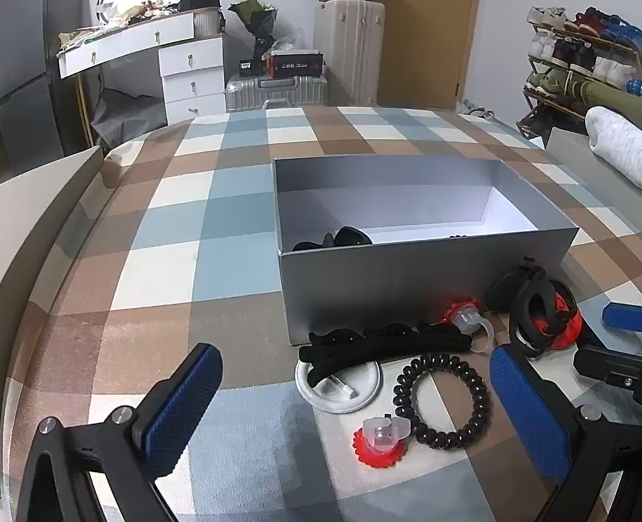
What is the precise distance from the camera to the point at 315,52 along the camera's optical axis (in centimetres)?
118.4

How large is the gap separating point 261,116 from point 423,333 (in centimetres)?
44.4

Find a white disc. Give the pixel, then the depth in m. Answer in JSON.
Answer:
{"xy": [340, 387], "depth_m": 0.145}

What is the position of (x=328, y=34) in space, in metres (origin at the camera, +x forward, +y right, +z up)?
(1.316, 0.004, 1.159)

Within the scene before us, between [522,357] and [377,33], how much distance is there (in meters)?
1.717

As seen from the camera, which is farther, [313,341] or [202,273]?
[202,273]

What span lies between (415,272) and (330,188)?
3.75 inches

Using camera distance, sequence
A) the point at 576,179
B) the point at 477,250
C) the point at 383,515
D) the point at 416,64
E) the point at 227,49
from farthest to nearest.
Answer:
the point at 416,64
the point at 227,49
the point at 576,179
the point at 477,250
the point at 383,515

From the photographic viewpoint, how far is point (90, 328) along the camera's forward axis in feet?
0.543

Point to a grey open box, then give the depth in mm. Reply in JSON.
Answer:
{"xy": [422, 267], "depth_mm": 141}

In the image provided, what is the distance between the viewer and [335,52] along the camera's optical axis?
1335 millimetres

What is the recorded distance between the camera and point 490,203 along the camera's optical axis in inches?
9.32

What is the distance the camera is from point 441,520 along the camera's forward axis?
94 millimetres

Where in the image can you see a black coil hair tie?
(442, 400)

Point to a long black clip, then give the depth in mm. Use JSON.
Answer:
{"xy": [386, 346], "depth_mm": 151}

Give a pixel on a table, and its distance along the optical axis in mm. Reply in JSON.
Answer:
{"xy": [176, 226], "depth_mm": 247}

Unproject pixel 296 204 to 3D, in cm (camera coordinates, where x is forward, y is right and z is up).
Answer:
(21.3, -1.7, 3.8)

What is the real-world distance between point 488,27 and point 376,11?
3.535ft

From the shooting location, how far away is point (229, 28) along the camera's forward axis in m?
1.457

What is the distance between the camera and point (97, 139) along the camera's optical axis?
136.8 cm

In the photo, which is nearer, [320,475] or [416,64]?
[320,475]

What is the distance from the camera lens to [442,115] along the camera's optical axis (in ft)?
1.755
